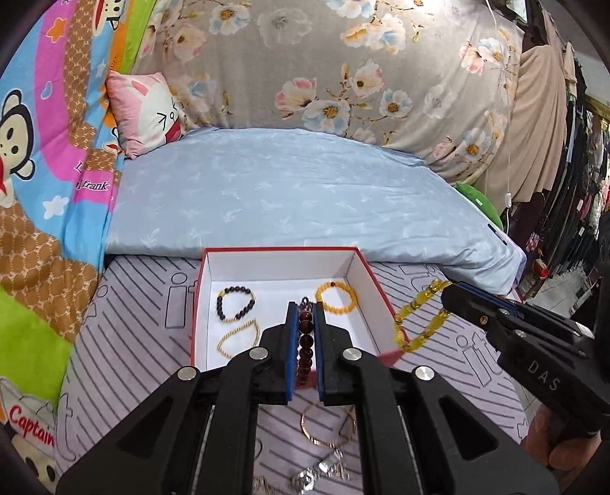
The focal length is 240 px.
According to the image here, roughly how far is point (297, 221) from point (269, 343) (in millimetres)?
371

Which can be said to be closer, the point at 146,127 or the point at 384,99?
the point at 146,127

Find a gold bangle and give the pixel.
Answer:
(328,428)

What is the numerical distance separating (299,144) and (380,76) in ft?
1.685

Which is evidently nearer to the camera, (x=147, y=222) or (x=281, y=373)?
(x=281, y=373)

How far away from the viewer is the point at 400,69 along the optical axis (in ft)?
2.560

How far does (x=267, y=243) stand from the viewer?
0.384 m

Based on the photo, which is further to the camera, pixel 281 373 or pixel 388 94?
pixel 388 94

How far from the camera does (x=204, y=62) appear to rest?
684mm

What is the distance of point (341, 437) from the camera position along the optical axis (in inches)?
7.46

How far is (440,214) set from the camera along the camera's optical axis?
656 mm

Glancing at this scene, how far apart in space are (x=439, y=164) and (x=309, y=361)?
1303mm

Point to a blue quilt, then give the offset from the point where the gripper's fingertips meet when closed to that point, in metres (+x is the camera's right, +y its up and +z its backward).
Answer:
(285, 198), offset (-0.044, 0.144, -0.386)

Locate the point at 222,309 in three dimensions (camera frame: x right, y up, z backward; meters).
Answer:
(-0.114, -0.085, -0.300)

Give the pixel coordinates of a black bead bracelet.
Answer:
(235, 303)

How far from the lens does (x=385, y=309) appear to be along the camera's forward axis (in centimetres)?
28.2

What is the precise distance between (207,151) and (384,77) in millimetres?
834

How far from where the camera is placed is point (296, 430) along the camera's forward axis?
0.632ft

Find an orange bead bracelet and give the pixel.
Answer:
(336, 297)

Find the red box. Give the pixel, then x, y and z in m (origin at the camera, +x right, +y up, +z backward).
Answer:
[280, 251], at (-0.035, -0.005, -0.333)

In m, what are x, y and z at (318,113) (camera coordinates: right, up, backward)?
(0.059, 0.620, -0.961)

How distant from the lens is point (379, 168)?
35.07 inches

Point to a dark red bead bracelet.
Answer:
[305,344]
